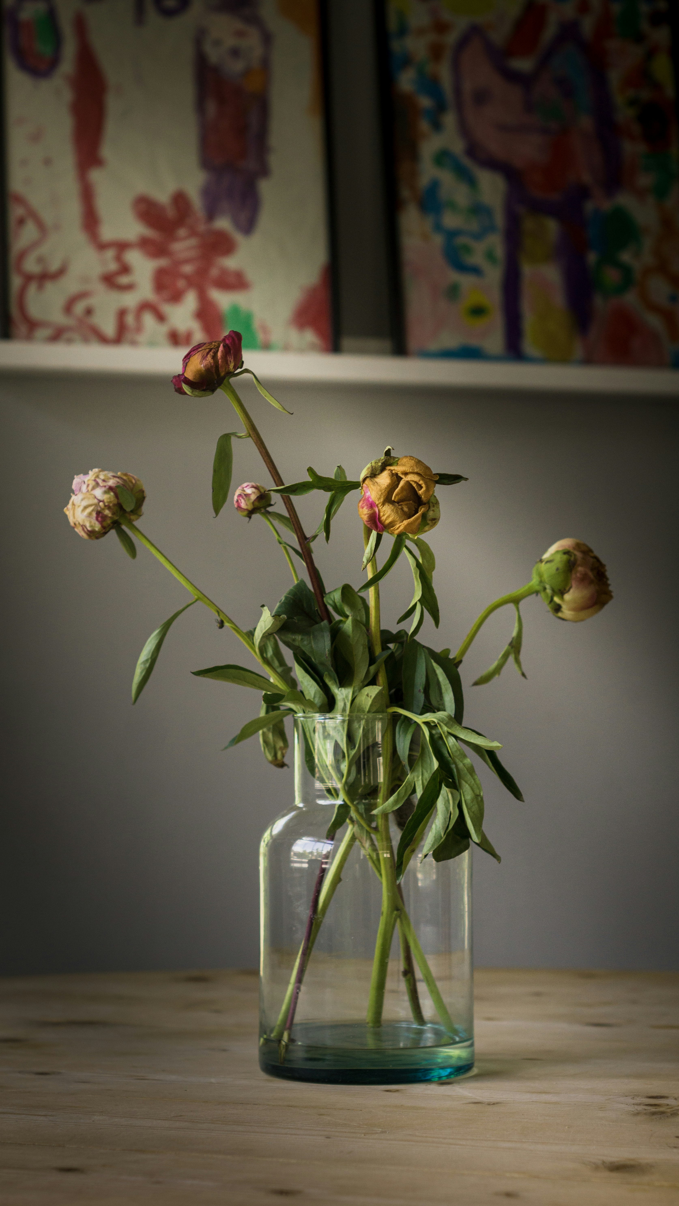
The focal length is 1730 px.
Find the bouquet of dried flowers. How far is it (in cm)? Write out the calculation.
Position in the image: (355, 662)
Edge pixels: (222, 343), (451, 1024)
Size in pixels = sqrt((451 - 222)^2 + (1024 - 343)^2) = 718 px
Physical size ≈ 41.6 cm
Depth = focal length * physical size / size in pixels = 1730 * 41.6 / 718 = 100.2 cm
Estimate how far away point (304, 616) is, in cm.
102.6
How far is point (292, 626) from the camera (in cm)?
101.9
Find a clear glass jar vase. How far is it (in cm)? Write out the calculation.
Position in the image: (361, 924)
Edge pixels: (335, 718), (379, 1083)
Size in pixels = sqrt((379 - 335)^2 + (1083 - 718)^2) = 368 px
Physical size ≈ 21.2 cm
Depth = focal length * physical size / size in pixels = 1730 * 21.2 / 368 = 99.7 cm
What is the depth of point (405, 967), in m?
0.994
